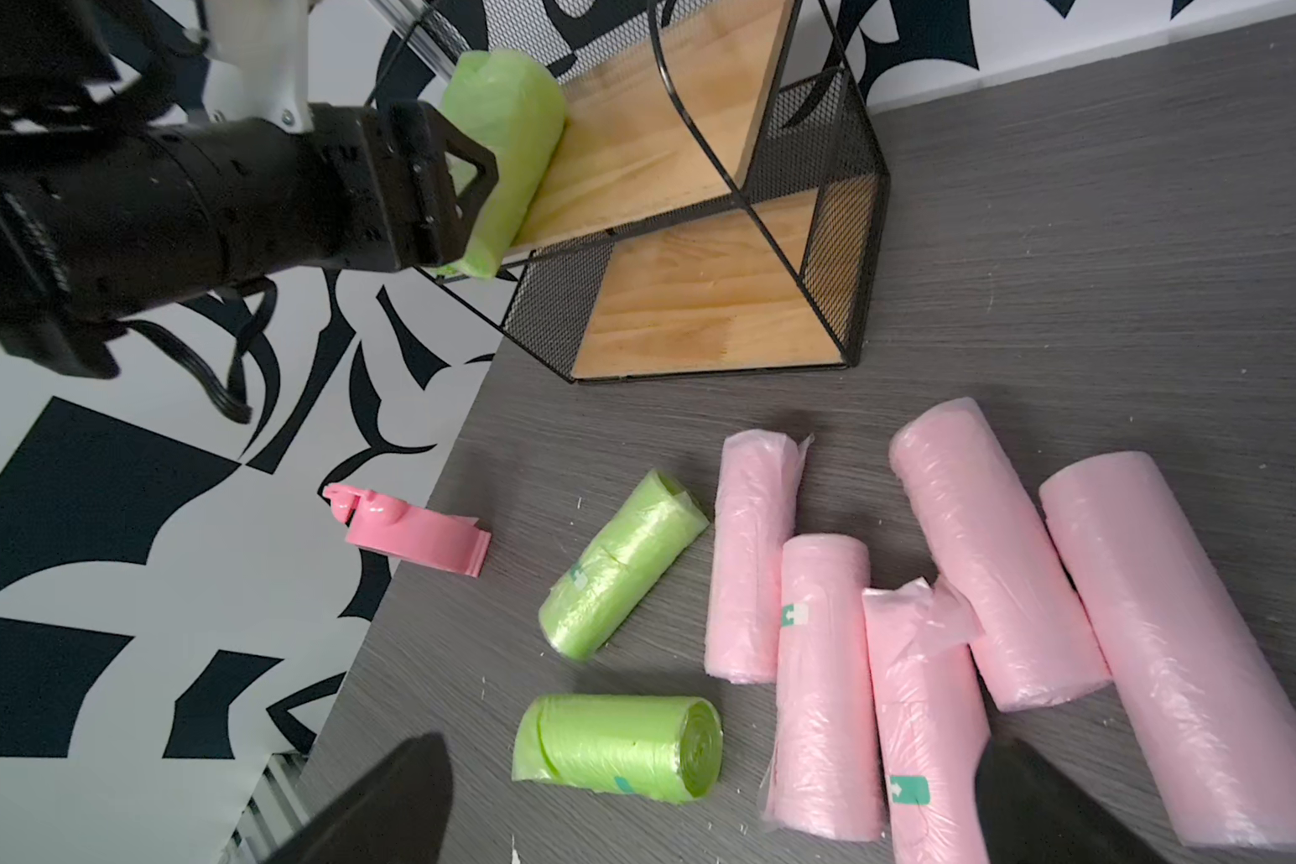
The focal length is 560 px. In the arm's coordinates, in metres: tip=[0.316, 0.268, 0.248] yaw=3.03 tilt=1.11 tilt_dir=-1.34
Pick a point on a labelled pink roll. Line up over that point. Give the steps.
Labelled pink roll: at (929, 746)
Going straight down, the gripper lands at: (1002, 793)
Error right in the picture: about -0.017 m
Error up in the picture: about 0.016 m
Picture right, in the arm's axes = (cos(yaw), sin(yaw)) = (cos(3.03), sin(3.03)) = (-0.994, 0.111)
Picture up, in the arm's axes = (-sin(yaw), cos(yaw)) = (-0.111, -0.994)
Move = error right * picture right + error up * picture up = -0.017 * (-0.994, 0.111) + 0.016 * (-0.111, -0.994) = (0.015, -0.018) m
New position = tip + move = (0.316, 0.268) + (0.015, -0.018) = (0.331, 0.250) m
Length of the move = sqrt(0.015^2 + (-0.018)^2) = 0.023 m
Lined up before moving (within 0.02 m)? 0.023 >= 0.02, so no
